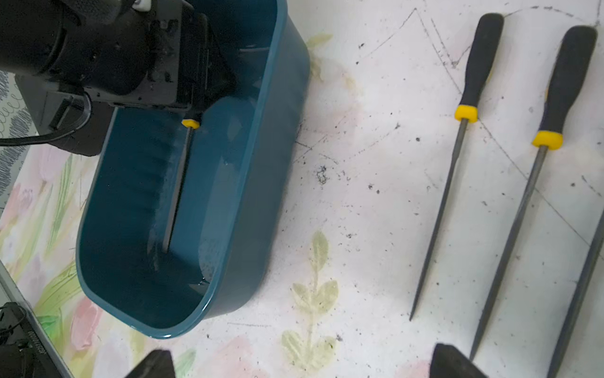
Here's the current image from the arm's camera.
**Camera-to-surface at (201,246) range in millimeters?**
280

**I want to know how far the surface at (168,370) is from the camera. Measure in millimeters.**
95

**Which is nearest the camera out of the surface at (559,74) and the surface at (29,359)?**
surface at (559,74)

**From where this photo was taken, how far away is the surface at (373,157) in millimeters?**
224

